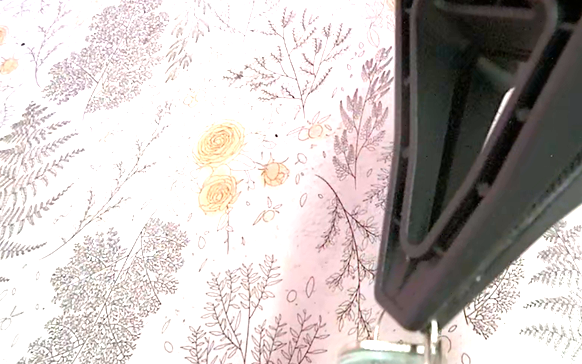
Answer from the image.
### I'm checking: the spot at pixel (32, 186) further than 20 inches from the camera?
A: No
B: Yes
A

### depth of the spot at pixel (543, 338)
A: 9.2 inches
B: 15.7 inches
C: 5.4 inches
A

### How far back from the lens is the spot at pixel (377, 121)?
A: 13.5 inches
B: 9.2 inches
A

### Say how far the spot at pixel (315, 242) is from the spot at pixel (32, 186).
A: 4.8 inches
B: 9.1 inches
B

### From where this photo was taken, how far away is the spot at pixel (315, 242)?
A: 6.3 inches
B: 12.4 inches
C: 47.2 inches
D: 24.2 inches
B

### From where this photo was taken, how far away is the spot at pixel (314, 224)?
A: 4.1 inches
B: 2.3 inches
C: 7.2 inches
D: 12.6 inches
D

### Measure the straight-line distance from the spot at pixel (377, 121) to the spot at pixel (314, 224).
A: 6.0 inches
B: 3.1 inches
B

